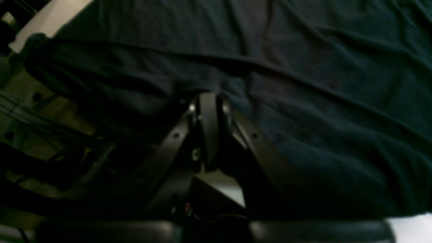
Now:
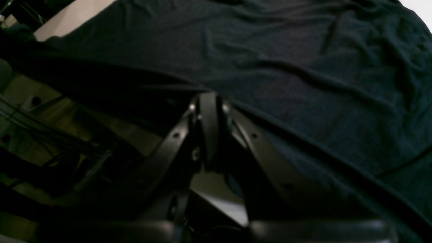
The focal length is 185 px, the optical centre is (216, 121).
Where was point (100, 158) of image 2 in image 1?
[104, 151]
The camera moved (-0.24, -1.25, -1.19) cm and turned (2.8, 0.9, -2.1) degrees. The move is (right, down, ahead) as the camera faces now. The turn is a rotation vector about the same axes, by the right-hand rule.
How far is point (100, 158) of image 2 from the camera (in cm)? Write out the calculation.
Match in image 1: (104, 151)
Lens distortion: small
Without the rotation = (104, 151) rotated by (-2.8, -0.9, 2.1) degrees = (98, 156)
Parallax in x = 98 - 100 = -2 px, too small to triangulate
Depth by eye ≈ 102.0 cm
